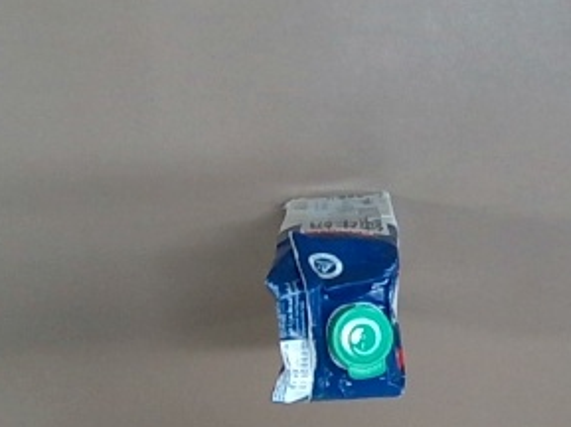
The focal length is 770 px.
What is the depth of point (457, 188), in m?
0.56
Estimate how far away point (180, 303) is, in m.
0.57
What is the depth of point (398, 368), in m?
0.38
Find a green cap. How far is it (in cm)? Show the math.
Location: (362, 339)
Edge pixels: (361, 303), (361, 378)
Size in pixels = 378 - 303 = 75 px
Physical size ≈ 3.6 cm
Depth = focal length × physical size / size in pixels = 770 × 3.6 / 75 = 37.0 cm
